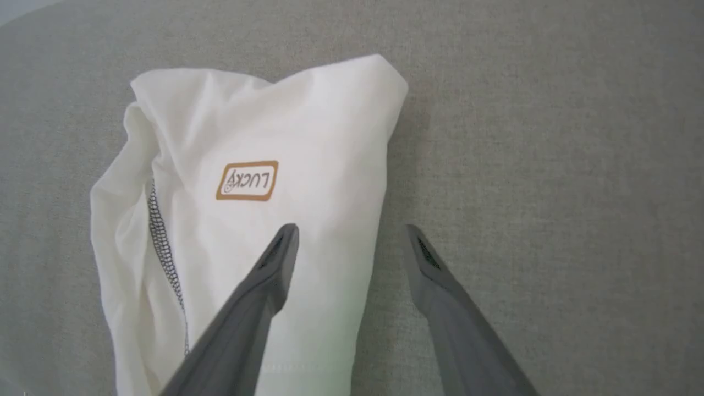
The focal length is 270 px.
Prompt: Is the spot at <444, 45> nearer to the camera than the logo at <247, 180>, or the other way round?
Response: The logo at <247, 180>

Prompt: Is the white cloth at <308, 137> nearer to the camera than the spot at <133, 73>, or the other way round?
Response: The white cloth at <308, 137>

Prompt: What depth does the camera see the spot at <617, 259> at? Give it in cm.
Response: 13.3 cm

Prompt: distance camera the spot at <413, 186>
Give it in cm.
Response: 16.0 cm

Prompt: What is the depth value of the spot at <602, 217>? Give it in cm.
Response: 13.9 cm

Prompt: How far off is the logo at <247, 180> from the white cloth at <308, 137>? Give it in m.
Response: 0.042 m

